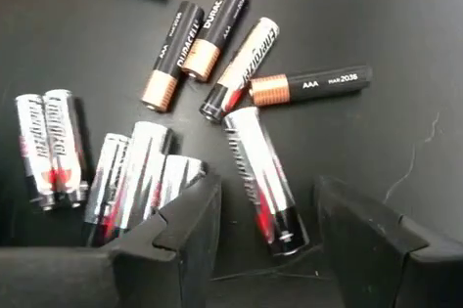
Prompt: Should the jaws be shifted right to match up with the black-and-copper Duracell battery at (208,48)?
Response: no

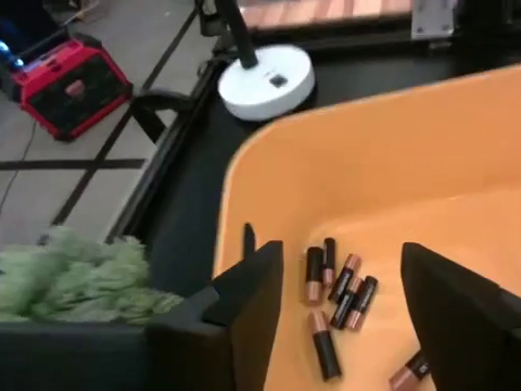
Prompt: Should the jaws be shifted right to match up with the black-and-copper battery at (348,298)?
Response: yes

